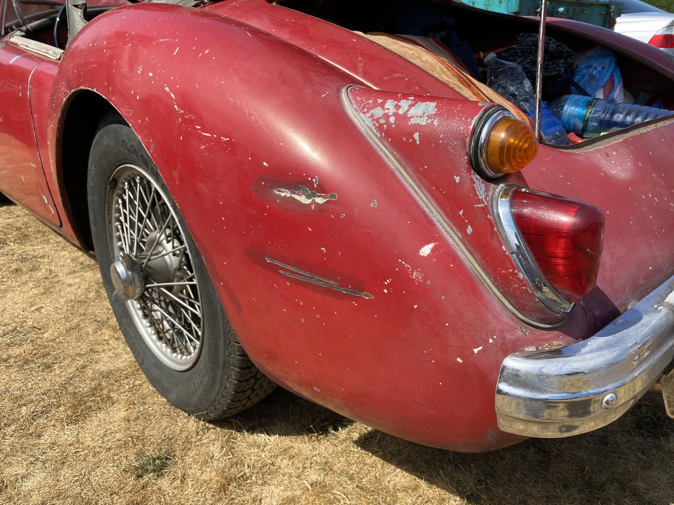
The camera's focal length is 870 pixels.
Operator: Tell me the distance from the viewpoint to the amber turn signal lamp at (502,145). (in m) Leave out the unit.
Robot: 1.027
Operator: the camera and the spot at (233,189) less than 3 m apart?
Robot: yes
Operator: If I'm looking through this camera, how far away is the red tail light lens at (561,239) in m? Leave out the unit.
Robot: 1.025
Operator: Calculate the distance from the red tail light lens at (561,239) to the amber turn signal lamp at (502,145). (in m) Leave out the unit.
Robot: 0.132
